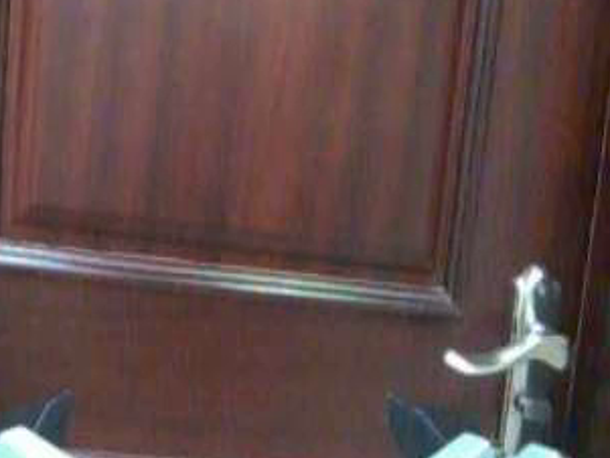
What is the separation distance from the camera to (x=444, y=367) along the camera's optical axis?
1.888 ft

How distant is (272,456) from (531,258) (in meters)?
0.25

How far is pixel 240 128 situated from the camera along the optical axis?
52.2cm

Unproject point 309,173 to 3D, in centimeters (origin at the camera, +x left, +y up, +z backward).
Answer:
(-0.2, 3.4, -53.7)

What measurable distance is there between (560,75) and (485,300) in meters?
0.15

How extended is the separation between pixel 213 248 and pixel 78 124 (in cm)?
13.0

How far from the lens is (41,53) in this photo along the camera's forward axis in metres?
0.48

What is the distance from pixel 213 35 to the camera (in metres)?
0.51

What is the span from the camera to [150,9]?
1.625ft

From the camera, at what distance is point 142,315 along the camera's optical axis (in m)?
0.52

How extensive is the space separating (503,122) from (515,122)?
0.034ft

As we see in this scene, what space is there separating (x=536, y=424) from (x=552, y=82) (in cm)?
21.6

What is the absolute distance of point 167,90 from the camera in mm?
506

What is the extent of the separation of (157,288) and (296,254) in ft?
0.37

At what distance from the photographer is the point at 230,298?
1.741ft

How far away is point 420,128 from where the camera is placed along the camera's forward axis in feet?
1.81

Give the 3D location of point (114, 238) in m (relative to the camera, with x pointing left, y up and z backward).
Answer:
(0.152, -0.005, -0.513)

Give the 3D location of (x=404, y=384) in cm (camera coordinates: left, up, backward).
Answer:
(-7.9, -9.5, -57.3)
